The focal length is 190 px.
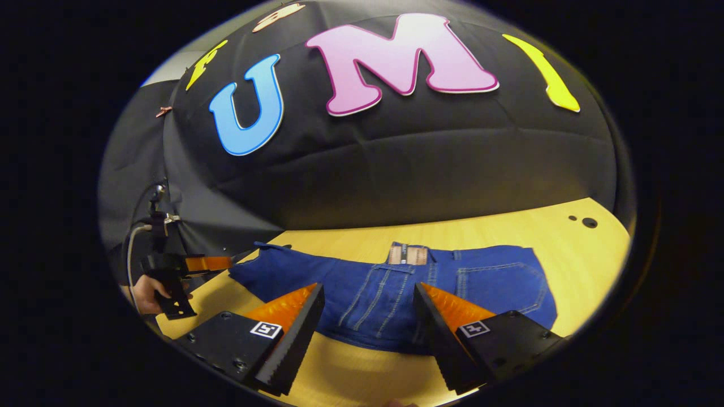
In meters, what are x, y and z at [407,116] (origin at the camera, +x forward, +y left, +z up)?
(0.299, -0.085, 0.200)

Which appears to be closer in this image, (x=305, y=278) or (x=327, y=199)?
(x=305, y=278)

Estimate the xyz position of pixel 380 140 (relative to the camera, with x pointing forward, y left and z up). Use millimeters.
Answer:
(344, -36, 156)

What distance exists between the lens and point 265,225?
2.161 ft

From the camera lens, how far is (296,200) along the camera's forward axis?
1.711 feet

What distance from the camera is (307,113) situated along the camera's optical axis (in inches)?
13.39

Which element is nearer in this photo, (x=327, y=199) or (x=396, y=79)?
(x=396, y=79)

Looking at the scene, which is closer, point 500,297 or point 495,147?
point 500,297

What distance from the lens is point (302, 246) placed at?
0.509m

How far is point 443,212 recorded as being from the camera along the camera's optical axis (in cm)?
40.9

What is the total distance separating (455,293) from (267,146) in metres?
0.539

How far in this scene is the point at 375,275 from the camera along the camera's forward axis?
10.35 inches

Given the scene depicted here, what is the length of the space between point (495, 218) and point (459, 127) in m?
0.260

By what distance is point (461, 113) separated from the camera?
262 millimetres

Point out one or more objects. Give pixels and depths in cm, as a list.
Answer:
- back pocket [500,282]: 17.1 cm

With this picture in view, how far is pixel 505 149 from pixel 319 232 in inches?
22.96

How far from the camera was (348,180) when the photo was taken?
0.425m

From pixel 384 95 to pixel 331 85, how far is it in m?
0.118
